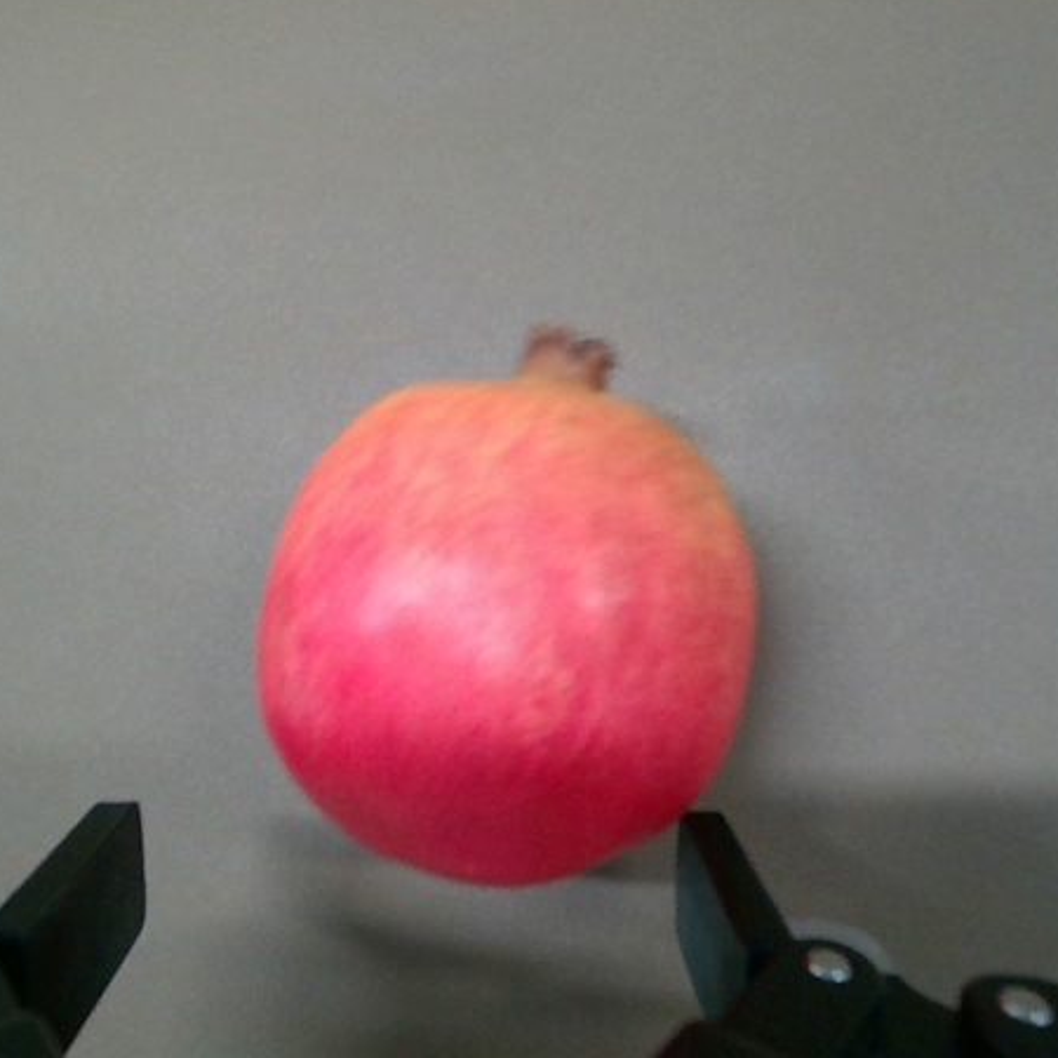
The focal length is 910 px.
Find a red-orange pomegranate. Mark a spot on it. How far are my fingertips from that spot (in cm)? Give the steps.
Where the fingertips would meet: at (418, 828), depth: about 16.4 cm
Red-orange pomegranate: at (506, 638), depth: about 11.9 cm
Ahead = object depth - fingertip depth = 11.9 - 16.4 = -4.5 cm
Right of the fingertips: about 1.4 cm
Down from the fingertips: about -4.1 cm
Total distance = sqrt(ahead^2 + right^2 + down^2) = sqrt((-4.5)^2 + 1.4^2 + (-4.1)^2) = 6.2 cm
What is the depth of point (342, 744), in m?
0.125
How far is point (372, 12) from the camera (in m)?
0.219
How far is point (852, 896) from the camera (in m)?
0.160
